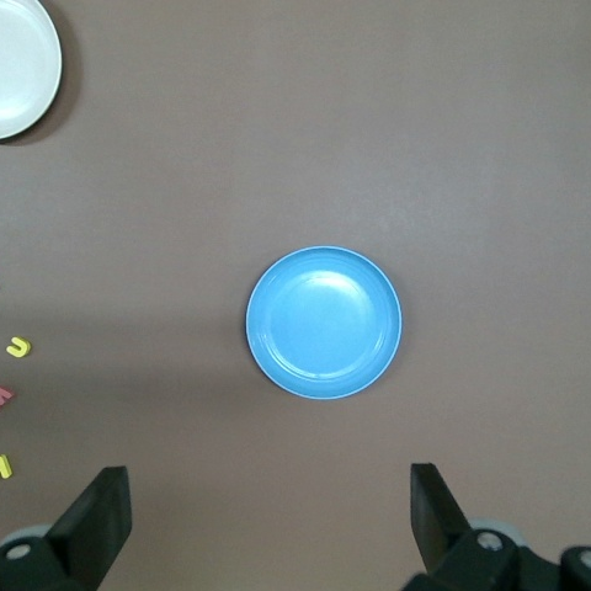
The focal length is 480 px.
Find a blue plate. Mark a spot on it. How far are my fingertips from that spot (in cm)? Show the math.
Where the fingertips would meet: at (271, 471), depth ≈ 16.4 cm
Blue plate: at (323, 317), depth ≈ 62.4 cm
Forward = object depth − fingertip depth = 62.4 − 16.4 = 46.0 cm
Right of the fingertips ≈ 3.7 cm
Down from the fingertips ≈ -3.4 cm
Total distance = √(forward² + right² + down²) = √(46.0² + 3.7² + (-3.4)²) = 46.3 cm
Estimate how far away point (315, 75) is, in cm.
60.0
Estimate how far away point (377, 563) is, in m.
0.658
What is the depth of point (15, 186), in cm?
61.7
